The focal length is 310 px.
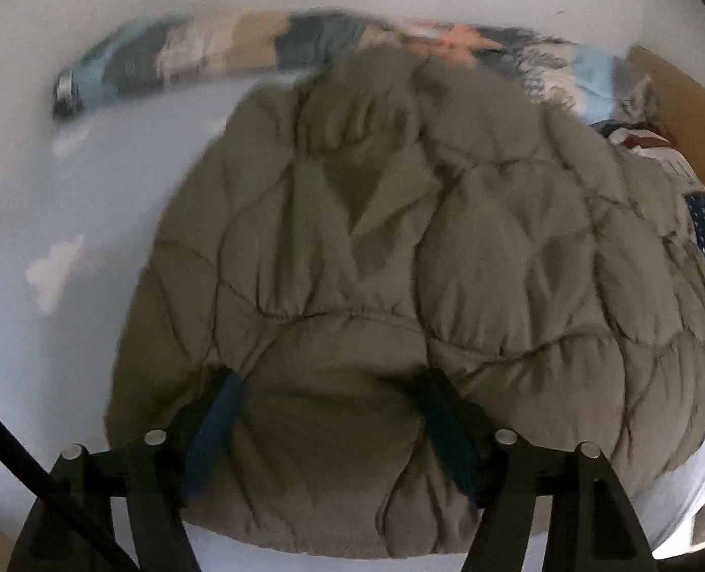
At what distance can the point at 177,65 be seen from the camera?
1.588ft

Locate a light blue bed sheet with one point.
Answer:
[53, 318]

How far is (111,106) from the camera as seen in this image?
18.96 inches

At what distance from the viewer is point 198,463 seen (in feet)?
0.217

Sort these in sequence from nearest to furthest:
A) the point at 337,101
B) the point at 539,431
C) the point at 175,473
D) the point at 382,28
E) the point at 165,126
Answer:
the point at 175,473 → the point at 539,431 → the point at 337,101 → the point at 165,126 → the point at 382,28

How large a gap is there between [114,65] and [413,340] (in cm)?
84.6

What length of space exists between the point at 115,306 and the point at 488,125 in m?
0.304

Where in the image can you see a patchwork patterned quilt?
(241, 48)

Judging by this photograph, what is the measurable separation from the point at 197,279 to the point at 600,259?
0.191m

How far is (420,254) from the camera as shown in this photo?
12.9cm

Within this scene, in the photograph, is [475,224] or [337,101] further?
[337,101]

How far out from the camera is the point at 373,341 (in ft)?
0.385

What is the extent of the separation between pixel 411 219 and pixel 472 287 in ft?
0.128

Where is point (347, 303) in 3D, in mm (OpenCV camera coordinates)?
(-2, 7, 123)

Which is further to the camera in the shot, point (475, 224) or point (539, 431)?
point (475, 224)

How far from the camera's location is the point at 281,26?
0.484 m

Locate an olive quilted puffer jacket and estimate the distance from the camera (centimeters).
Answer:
(410, 257), 12.9 centimeters

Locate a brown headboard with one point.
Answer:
[690,119]

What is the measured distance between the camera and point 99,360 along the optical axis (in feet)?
0.597

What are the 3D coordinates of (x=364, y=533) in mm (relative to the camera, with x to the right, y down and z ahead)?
(6, 90, 89)

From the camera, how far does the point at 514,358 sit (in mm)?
113
